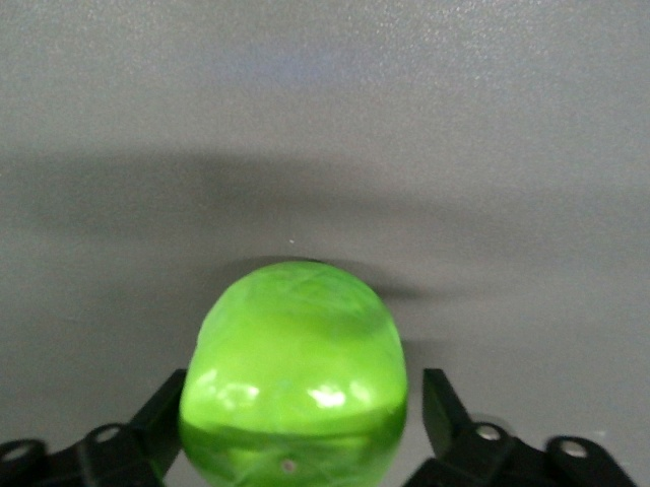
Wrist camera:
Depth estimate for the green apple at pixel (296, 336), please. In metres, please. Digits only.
0.112
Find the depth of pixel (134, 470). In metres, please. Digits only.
0.085
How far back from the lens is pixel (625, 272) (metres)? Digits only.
0.166
